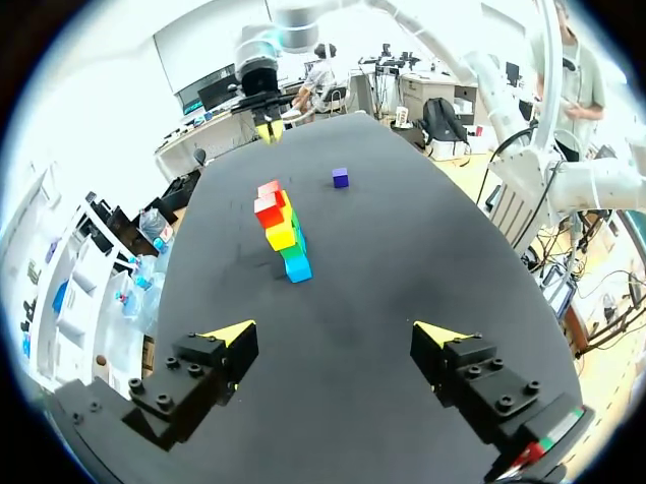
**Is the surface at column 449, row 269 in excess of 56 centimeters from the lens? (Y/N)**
N.

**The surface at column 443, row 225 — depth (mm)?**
328

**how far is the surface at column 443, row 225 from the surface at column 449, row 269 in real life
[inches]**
3.6

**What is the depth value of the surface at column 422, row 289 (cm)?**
26.8

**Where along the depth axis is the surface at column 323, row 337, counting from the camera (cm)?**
25.9

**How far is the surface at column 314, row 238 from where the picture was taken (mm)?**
370

